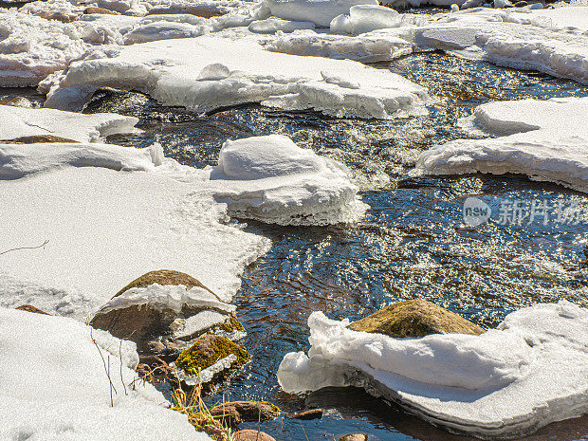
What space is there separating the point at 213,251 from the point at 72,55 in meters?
6.06

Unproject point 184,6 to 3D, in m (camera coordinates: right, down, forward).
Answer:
(-2.22, -4.34, 12.81)

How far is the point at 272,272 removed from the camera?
4.02m

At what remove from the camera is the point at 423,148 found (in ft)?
19.4

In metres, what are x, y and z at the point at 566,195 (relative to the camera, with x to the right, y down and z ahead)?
(2.12, -0.19, 4.94)

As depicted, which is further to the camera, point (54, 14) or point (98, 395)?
point (54, 14)

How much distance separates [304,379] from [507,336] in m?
0.99

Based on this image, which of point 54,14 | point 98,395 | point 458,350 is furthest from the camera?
point 54,14

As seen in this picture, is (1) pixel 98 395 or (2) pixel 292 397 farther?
(2) pixel 292 397

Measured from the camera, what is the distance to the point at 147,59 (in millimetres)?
8238

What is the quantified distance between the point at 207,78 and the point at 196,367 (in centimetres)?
495

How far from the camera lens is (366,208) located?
4812mm

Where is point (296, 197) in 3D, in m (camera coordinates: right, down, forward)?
(0.02, -0.17, 4.64)

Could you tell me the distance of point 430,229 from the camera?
4.47 m

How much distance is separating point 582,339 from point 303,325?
1391mm

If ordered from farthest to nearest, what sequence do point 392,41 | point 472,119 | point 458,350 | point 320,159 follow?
point 392,41
point 472,119
point 320,159
point 458,350

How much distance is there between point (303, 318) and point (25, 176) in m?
2.58

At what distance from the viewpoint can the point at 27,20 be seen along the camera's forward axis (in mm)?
10301

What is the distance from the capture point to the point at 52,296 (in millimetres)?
3447

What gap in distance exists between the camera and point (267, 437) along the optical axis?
2.52 meters

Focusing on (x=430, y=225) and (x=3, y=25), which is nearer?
(x=430, y=225)

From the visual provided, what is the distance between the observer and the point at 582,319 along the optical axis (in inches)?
126

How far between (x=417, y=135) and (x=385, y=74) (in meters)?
2.03
